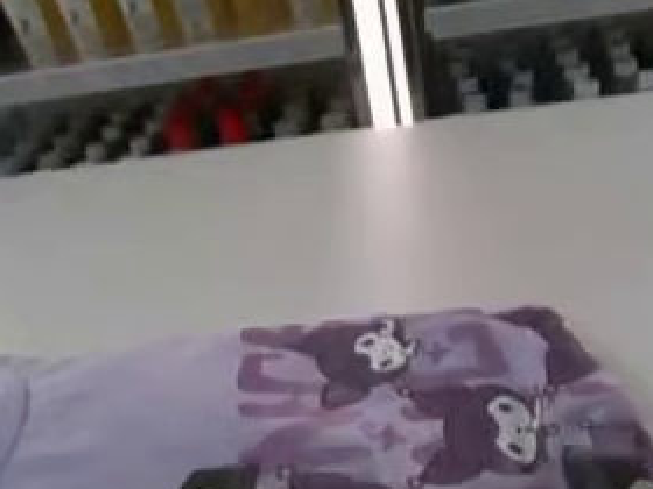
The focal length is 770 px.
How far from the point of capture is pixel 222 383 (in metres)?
0.283

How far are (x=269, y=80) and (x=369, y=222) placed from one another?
35.12 inches

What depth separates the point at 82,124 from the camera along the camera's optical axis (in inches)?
52.43

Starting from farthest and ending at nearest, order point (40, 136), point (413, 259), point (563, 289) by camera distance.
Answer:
point (40, 136)
point (413, 259)
point (563, 289)

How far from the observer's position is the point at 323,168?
1.486 ft

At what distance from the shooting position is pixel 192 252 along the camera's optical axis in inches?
15.66

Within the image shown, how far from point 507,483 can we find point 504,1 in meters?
0.823

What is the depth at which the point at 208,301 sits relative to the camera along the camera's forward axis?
1.167 feet

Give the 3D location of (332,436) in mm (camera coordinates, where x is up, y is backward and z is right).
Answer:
(-65, -257, 2)

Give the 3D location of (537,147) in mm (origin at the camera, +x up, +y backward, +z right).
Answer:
(54, -423, 119)

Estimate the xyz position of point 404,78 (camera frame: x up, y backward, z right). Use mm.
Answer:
(194, -908, 94)

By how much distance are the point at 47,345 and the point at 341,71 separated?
95.8cm

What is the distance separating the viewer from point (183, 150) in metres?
1.105

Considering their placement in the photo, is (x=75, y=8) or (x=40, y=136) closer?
(x=75, y=8)

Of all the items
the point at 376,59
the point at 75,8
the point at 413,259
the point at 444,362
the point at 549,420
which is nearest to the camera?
the point at 549,420

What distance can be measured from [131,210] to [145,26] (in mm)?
649

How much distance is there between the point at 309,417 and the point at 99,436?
0.249 feet

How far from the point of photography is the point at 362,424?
0.817ft

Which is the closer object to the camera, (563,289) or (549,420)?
(549,420)

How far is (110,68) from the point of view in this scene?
1041mm

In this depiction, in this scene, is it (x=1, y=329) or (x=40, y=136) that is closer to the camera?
(x=1, y=329)

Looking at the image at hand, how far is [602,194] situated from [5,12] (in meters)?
0.921

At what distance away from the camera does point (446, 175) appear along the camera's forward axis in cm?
41.6
